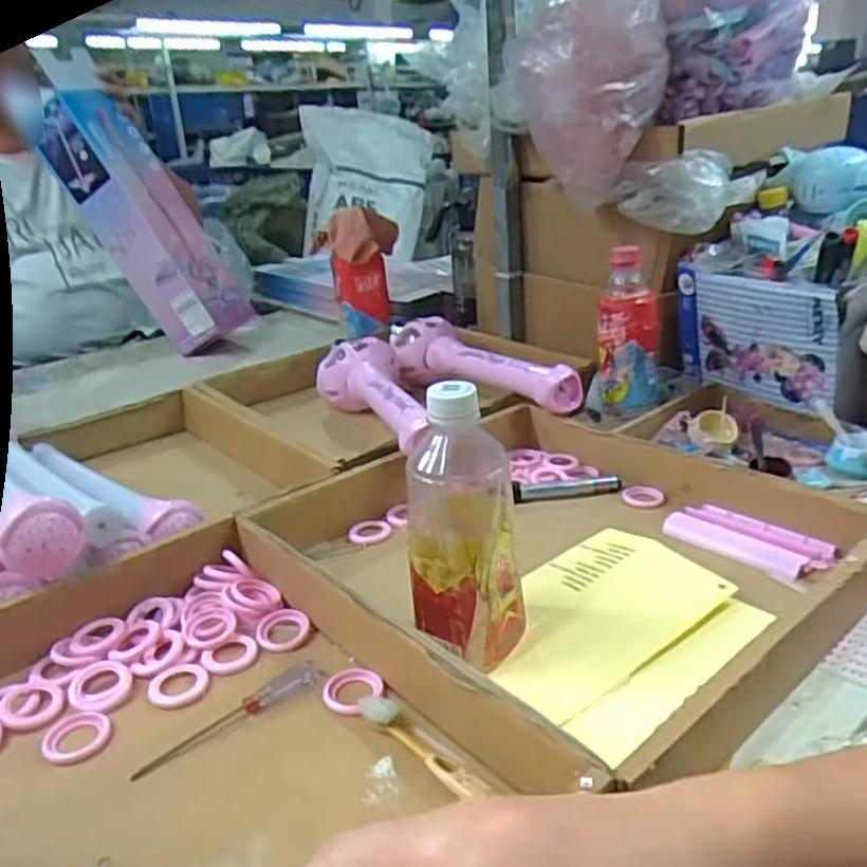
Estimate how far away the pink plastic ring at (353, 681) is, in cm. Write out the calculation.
Edges: (321, 690), (385, 690)
Actual span ≈ 4.0 cm
Apparent span = 385 − 321 = 64 px
Focal length ≈ 740 px
Distance = focal length × actual span ÷ apparent span = 740 × 4.0 ÷ 64 = 46.2 cm
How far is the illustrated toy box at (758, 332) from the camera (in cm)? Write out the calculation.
Edges: (697, 334), (839, 334)
Actual span ≈ 14.9 cm
Apparent span = 839 − 697 = 142 px
Distance = focal length × actual span ÷ apparent span = 740 × 14.9 ÷ 142 = 77.6 cm
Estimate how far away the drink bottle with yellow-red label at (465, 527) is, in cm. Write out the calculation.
Edges: (446, 381), (477, 668)
Actual span ≈ 18.7 cm
Apparent span = √((477 − 446)² + (668 − 381)²) = 289 px
Distance = focal length × actual span ÷ apparent span = 740 × 18.7 ÷ 289 = 47.9 cm
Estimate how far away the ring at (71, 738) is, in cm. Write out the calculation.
Edges: (40, 748), (112, 729)
Actual span ≈ 4.5 cm
Apparent span = √((112 − 40)² + (748 − 729)²) = 74 px
Distance = focal length × actual span ÷ apparent span = 740 × 4.5 ÷ 74 = 45.0 cm
